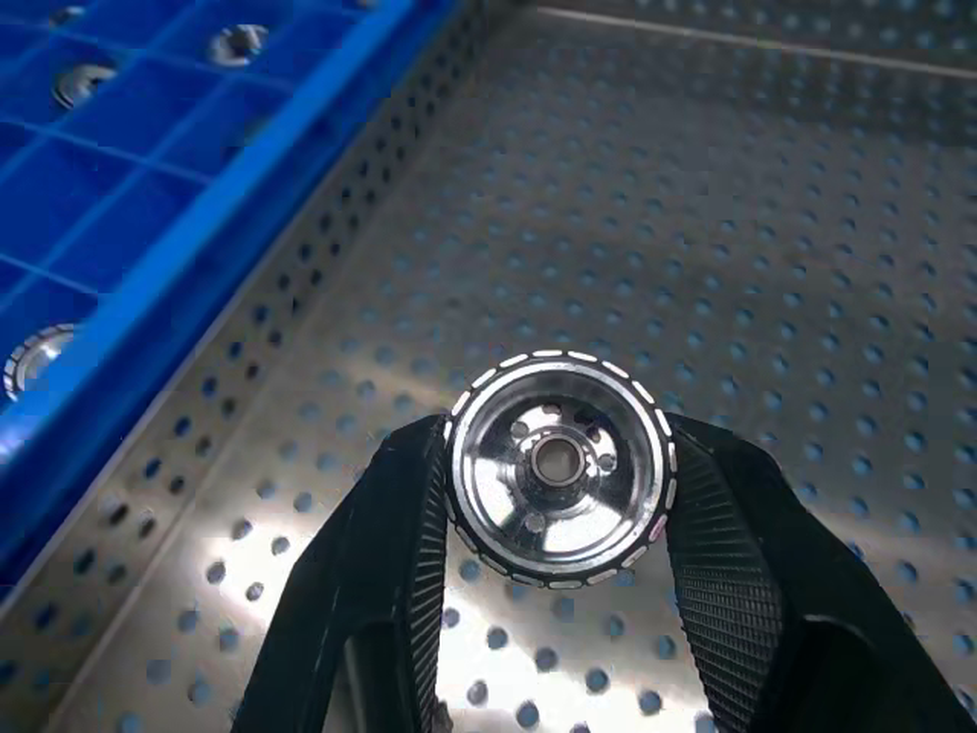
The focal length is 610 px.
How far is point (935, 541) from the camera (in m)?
0.197
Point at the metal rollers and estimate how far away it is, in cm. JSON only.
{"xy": [556, 466], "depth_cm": 9.3}
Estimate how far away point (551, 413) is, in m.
0.096
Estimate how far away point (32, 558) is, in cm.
17.1
